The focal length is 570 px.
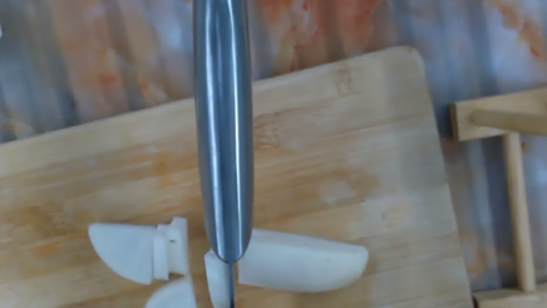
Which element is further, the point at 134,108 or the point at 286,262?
the point at 134,108

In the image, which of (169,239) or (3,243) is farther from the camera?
(3,243)

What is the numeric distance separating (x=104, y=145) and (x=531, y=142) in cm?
24.6

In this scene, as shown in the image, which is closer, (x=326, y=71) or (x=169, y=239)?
(x=169, y=239)

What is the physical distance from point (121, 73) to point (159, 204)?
8.1cm

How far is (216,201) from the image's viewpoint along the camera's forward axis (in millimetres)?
164

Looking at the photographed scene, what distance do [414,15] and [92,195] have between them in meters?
0.212

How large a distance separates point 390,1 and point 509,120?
99 mm

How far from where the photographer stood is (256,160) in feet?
1.057

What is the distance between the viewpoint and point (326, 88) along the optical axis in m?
0.320

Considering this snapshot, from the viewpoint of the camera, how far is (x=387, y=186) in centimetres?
32.4

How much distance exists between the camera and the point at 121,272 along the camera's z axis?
12.34 inches

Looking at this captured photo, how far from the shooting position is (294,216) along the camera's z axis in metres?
0.325

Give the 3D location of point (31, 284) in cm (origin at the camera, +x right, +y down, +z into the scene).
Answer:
(-14.3, 7.7, 32.6)

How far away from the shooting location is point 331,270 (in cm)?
31.0

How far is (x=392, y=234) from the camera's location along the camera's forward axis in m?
0.326

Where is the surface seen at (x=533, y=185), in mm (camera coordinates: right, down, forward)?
(151, 19, 342)

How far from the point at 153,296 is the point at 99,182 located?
0.073 meters

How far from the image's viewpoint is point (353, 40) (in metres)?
0.333

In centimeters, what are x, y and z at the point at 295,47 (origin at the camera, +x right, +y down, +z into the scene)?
(1.3, -6.2, 33.3)

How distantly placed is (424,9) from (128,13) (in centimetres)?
17.0
